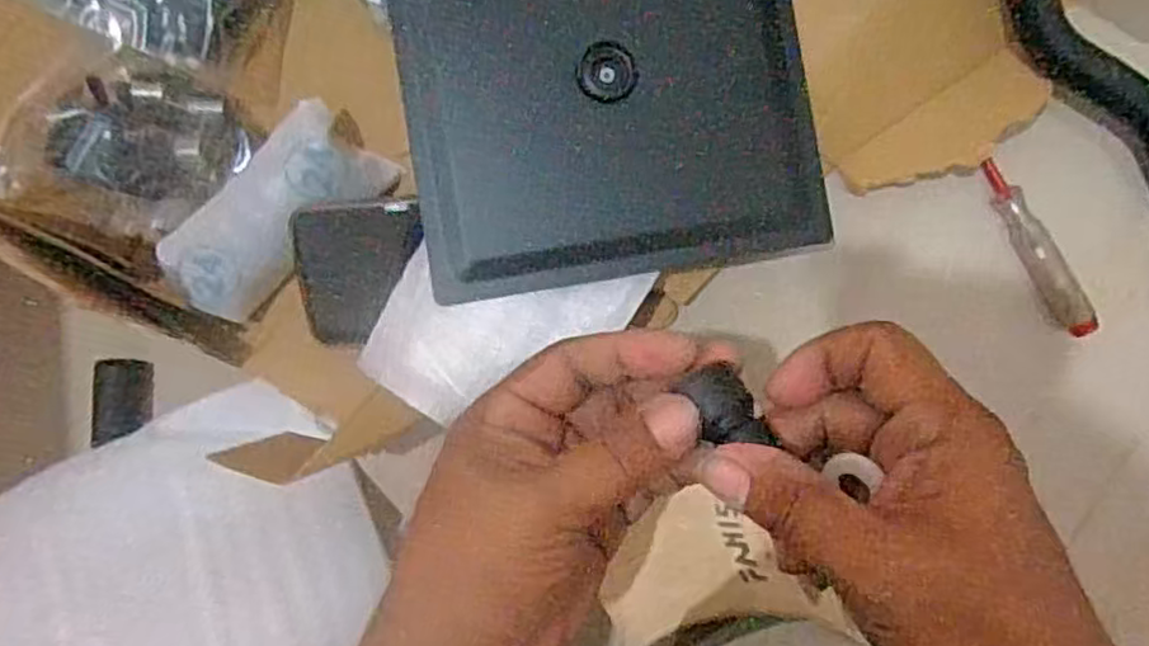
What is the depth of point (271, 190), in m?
0.405
